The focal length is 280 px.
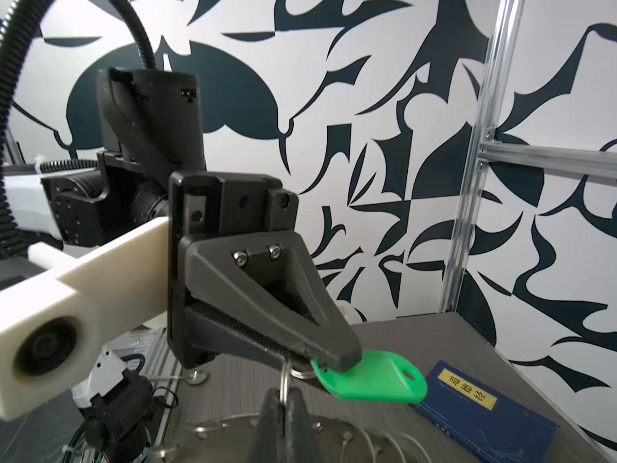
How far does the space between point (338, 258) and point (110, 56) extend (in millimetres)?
641

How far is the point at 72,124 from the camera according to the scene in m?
0.540

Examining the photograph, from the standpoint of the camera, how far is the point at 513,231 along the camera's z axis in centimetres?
65.2

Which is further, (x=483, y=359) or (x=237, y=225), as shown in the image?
(x=483, y=359)

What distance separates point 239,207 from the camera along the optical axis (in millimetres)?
149

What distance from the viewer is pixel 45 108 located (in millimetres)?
522

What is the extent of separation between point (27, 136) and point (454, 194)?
974mm

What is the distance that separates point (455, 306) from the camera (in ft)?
2.743

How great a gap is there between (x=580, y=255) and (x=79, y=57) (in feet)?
3.186

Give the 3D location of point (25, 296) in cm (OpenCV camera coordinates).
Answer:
(-9.1, 2.0, 8.2)

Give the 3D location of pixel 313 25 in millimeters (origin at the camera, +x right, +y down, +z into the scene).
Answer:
(7, -381, 573)

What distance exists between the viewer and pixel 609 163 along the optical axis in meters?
0.461

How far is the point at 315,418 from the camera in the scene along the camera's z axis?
11.32 inches

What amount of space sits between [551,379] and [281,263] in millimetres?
700

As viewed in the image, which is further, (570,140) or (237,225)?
(570,140)

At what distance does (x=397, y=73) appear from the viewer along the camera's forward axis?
63.4 centimetres

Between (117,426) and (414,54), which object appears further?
(414,54)

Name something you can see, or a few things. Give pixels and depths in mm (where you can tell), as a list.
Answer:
- blue book (482, 417): 506 mm
- thin wire ring (301, 374)
- green key (373, 381): 105 mm
